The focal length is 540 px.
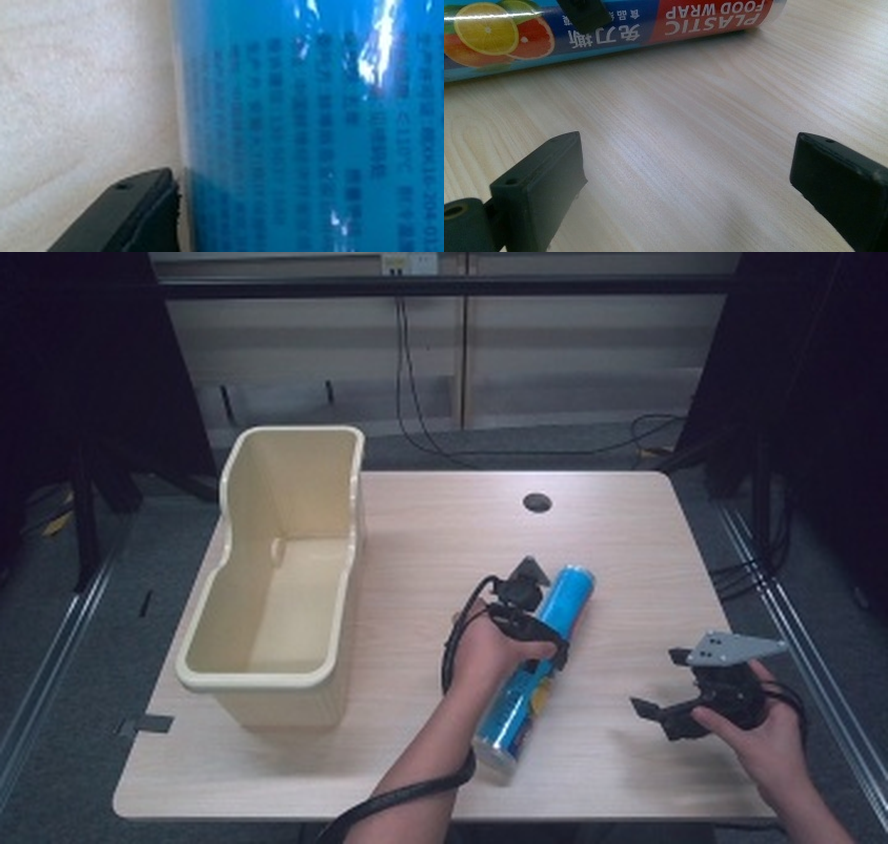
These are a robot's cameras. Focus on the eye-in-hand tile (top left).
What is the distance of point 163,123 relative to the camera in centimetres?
12.1

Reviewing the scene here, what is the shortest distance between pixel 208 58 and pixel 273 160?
17mm

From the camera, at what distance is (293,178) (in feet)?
0.214

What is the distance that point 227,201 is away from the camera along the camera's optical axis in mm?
71

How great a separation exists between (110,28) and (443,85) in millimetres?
77

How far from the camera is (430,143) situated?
0.206ft

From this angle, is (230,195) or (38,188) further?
(38,188)

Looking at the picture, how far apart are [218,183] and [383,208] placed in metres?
0.022

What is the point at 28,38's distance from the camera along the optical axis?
0.383 feet

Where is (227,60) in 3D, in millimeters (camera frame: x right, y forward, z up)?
(1, 71, 8)

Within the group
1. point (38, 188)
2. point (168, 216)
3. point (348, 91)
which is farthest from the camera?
point (38, 188)

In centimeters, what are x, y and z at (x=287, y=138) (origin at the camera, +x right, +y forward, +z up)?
(0.8, 6.6, -0.2)

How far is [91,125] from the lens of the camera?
4.63 inches

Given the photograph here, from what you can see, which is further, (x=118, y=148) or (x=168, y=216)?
(x=118, y=148)

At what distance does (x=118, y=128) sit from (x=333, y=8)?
2.58 inches

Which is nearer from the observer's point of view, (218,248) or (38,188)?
(218,248)

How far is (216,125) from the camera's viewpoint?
73 millimetres

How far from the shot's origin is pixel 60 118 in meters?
0.116

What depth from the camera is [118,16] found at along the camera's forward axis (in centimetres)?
12.1

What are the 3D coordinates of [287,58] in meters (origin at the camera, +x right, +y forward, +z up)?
(0.008, 0.066, 0.008)

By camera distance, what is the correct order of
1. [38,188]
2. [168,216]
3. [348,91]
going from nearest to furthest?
[348,91] → [168,216] → [38,188]
